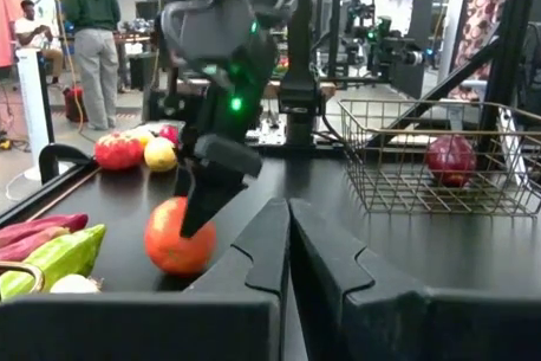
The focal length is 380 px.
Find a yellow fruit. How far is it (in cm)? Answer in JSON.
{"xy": [161, 159], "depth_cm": 65.0}
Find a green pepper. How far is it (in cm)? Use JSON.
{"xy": [63, 258], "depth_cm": 34.6}
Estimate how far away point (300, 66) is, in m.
0.688
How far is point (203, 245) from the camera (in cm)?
37.1
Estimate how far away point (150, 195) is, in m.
0.573
